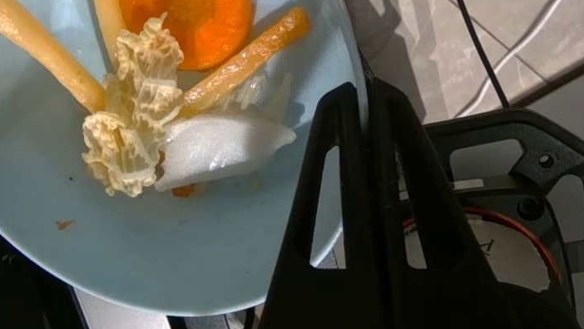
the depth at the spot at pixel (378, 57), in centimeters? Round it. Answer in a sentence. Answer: The camera is separated from the spot at pixel (378, 57) by 78cm.
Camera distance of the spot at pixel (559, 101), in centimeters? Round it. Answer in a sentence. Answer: In this image, the depth of the spot at pixel (559, 101) is roughly 80cm.
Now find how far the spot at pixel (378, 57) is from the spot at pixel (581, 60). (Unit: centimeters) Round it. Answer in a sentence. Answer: Measured point to point, the spot at pixel (581, 60) and the spot at pixel (378, 57) are 32cm apart.
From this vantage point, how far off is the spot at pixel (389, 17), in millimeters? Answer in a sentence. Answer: Seen from the camera, the spot at pixel (389, 17) lies at a depth of 719mm.
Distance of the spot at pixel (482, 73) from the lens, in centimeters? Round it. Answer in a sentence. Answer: Measured from the camera, the spot at pixel (482, 73) is 81cm away.
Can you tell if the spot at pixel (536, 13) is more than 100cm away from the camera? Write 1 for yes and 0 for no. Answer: 0
